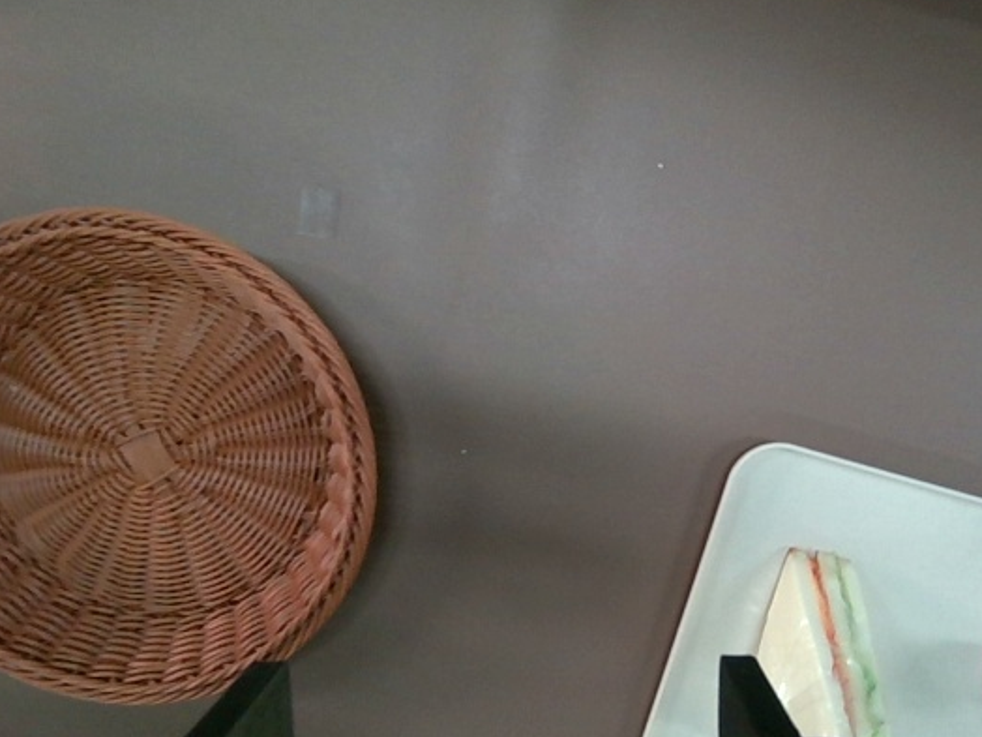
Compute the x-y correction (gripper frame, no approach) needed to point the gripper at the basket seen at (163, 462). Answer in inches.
9.2 inches to the left, 1.3 inches down

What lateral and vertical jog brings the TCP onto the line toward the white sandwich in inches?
6.8 inches to the right, 5.8 inches down

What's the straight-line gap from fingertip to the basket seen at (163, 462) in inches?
14.8 inches

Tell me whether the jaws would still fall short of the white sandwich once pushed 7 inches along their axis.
yes

